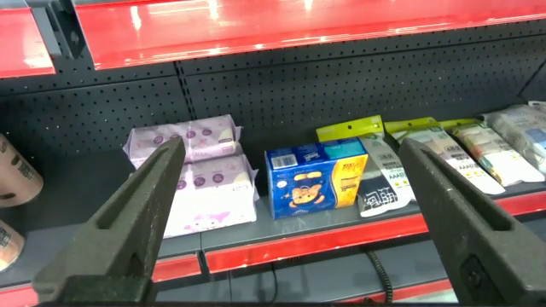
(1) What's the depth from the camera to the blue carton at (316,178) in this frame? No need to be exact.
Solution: Roughly 18 inches.
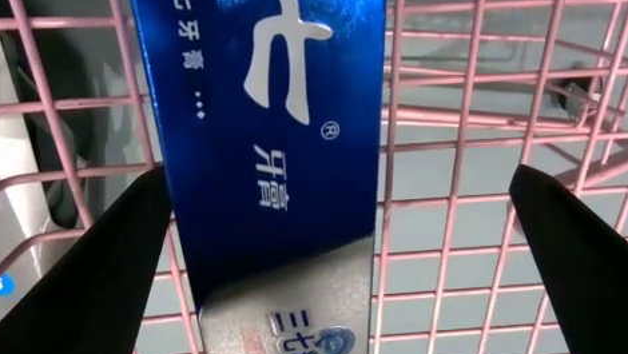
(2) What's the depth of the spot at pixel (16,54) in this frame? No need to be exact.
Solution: Roughly 20 inches.
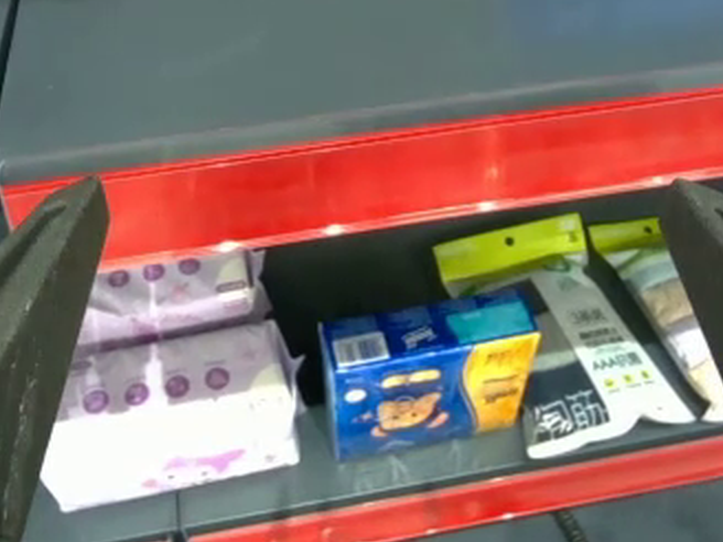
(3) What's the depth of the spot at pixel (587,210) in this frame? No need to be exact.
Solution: Roughly 32 inches.
